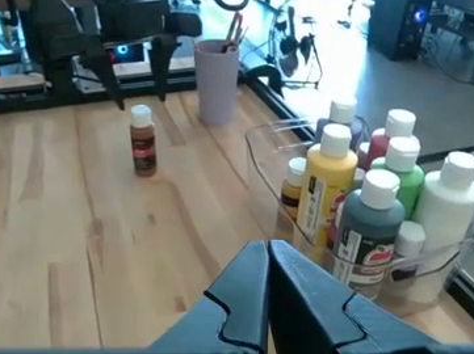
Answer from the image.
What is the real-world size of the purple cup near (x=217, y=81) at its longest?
14.2 centimetres
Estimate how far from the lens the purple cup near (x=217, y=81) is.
70.0 centimetres
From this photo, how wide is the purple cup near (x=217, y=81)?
6.8 centimetres
